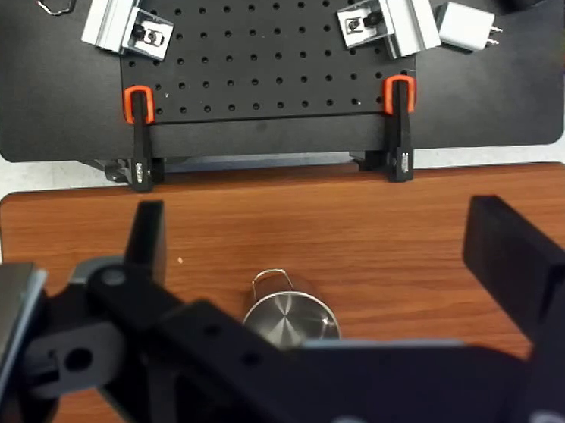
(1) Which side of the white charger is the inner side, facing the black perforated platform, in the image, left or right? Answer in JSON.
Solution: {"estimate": "left"}
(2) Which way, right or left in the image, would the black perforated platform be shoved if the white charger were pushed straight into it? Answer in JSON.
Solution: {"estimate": "left"}
